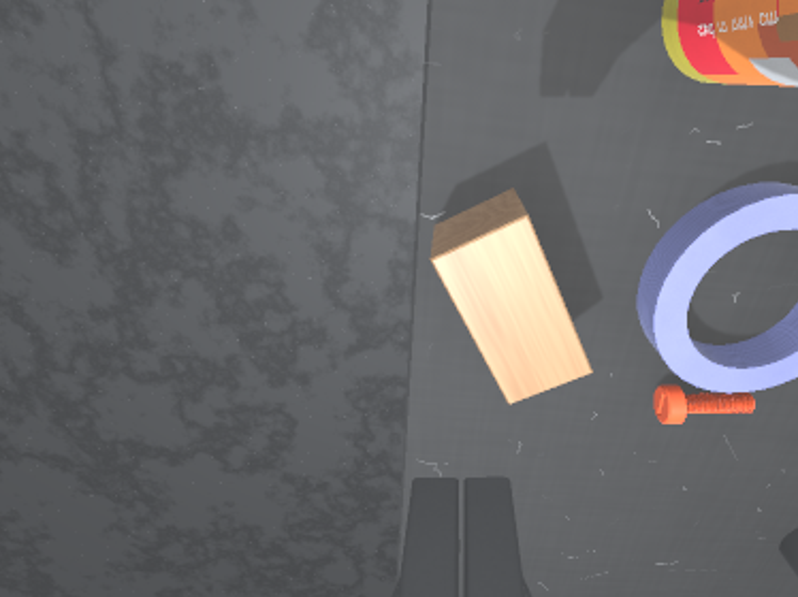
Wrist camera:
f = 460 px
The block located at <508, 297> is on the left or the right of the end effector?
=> It's right for the block located at <508, 297>.
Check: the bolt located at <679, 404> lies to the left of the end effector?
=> nope
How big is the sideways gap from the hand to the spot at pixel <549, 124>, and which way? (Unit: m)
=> I'd say 0.040 m right.
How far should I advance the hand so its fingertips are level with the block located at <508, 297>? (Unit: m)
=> 0.115 m ahead.
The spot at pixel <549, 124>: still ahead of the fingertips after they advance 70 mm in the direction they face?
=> yep
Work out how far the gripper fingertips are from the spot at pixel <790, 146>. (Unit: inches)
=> Close to 9.1 in.
